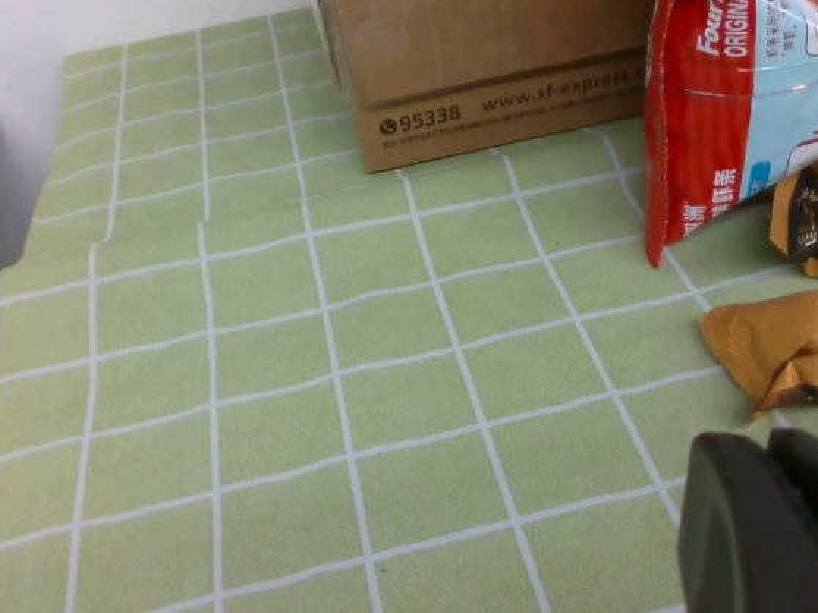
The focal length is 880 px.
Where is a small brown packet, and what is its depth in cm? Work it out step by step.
Position in the image: (799, 349)
Edges: (784, 296), (797, 402)
Apparent span = √((797 - 784)² + (402 - 296)²) = 107 px
Physical span ≈ 3.6 cm
Depth = focal length · physical span / apparent span = 880 · 3.6 / 107 = 29.6 cm
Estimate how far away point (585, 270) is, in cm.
36.9
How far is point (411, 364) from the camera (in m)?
0.341
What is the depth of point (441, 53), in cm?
39.8
